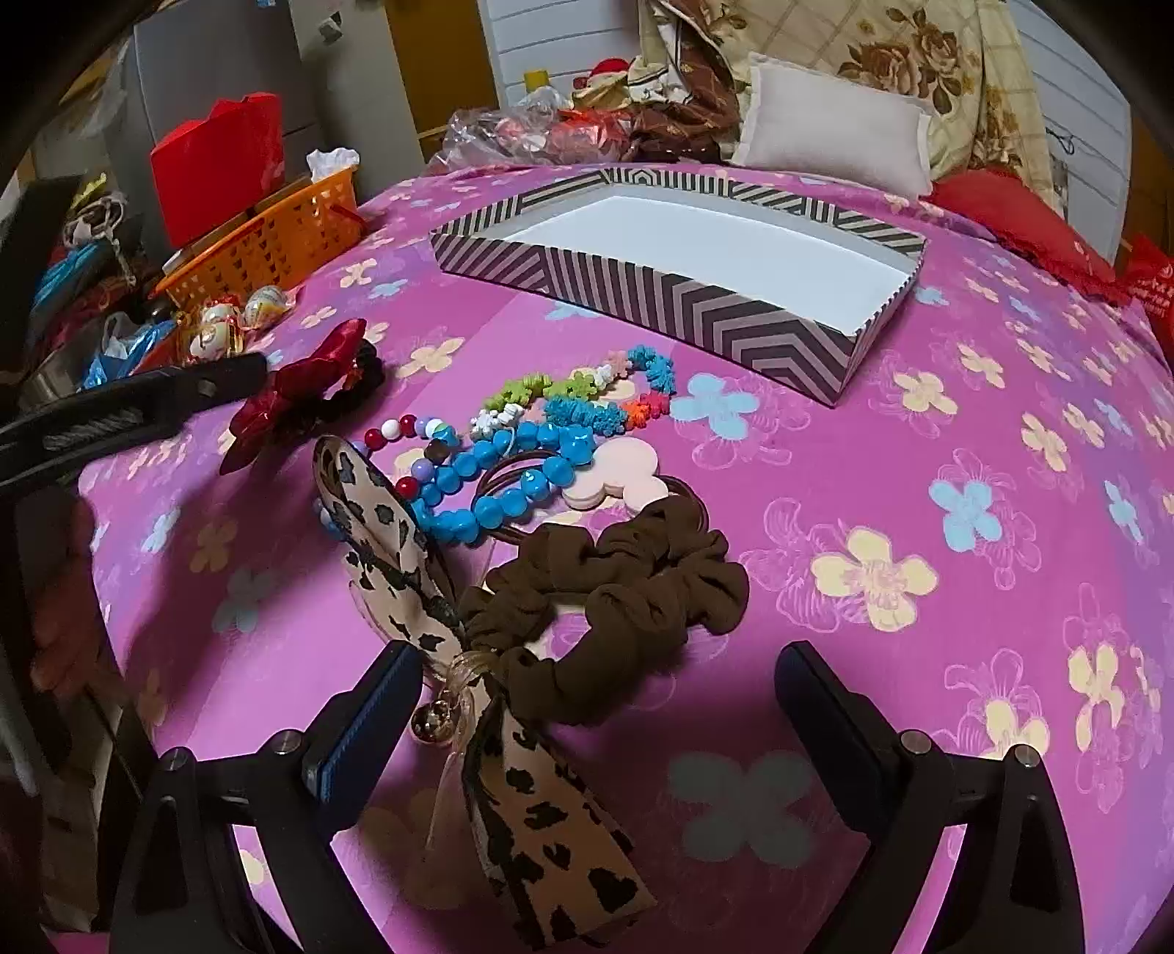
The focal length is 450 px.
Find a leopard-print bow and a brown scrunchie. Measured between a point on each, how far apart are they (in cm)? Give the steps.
Leopard-print bow: pixel (552, 853), depth ≈ 6.4 cm
Brown scrunchie: pixel (658, 574), depth ≈ 11.8 cm
Gap in the image plane ≈ 5.1 cm
Depth gap = 11.8 − 6.4 = 5.4 cm
Distance = √(gap in the image plane² + depth gap²) = √(5.1² + 5.4²) = 7.4 cm
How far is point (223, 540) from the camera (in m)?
0.18
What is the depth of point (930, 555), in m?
0.12
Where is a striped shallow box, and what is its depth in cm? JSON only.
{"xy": [797, 352], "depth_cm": 16.5}
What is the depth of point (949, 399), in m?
0.17
